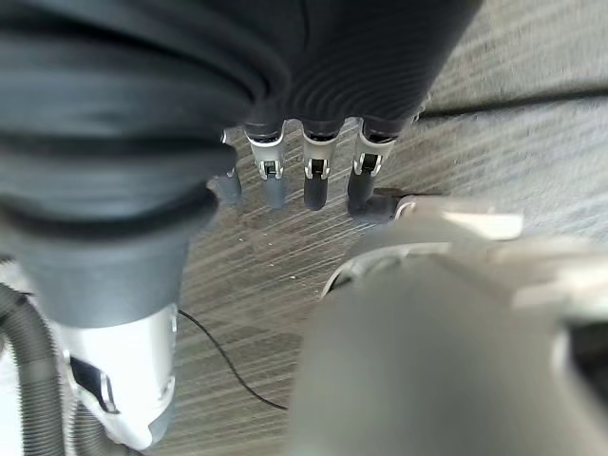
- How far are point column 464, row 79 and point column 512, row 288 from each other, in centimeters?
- 54.9 centimeters
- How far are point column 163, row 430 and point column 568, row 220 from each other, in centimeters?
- 69.6 centimeters
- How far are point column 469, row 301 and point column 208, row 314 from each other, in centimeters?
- 66.3 centimeters
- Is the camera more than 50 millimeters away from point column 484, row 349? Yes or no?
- yes
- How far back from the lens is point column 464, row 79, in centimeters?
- 51.5 centimeters
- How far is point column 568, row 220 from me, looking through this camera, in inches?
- 20.7 inches
